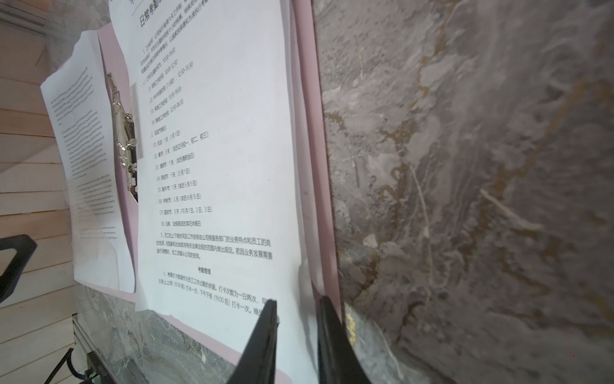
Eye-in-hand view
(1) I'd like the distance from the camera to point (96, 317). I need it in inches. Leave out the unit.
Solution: 16.4
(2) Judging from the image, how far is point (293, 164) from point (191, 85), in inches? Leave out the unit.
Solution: 4.0
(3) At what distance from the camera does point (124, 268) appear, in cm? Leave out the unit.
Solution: 26.2
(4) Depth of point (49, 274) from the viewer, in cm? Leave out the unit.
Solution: 56.9
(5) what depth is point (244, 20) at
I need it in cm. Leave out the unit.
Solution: 11.8
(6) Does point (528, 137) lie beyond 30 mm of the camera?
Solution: Yes
